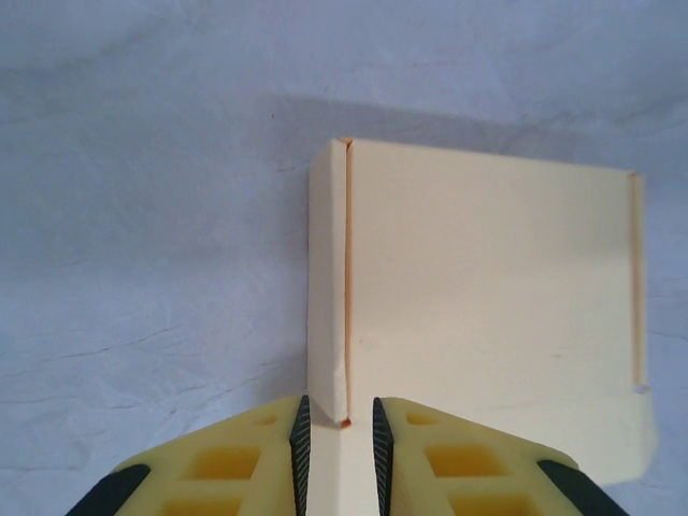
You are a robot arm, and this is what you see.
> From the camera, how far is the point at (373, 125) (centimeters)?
20 cm.
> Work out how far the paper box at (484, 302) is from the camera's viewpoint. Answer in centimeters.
17 cm.
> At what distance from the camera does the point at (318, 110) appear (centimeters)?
19 cm.
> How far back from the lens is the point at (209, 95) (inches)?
7 in.
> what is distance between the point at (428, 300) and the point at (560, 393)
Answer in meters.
0.08 m.
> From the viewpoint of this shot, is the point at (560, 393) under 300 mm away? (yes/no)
Yes.
